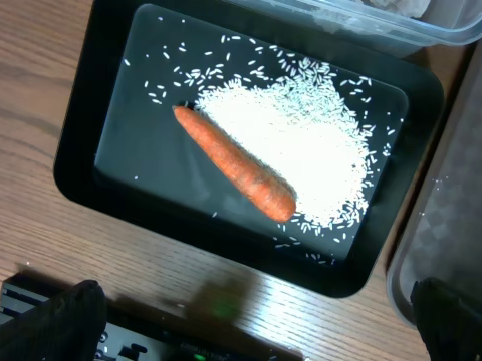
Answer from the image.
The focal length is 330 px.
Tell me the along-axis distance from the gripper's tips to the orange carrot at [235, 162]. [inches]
7.1 inches
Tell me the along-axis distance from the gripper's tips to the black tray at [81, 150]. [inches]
7.8 inches
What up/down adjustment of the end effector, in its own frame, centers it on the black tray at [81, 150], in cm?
Down: 2.9 centimetres
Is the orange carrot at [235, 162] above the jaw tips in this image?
Yes
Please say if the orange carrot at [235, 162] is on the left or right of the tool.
Left
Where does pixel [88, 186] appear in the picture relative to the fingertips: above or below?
Above
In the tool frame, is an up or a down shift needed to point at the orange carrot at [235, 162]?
Down
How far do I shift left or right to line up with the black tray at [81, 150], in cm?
Left: 15.3 centimetres
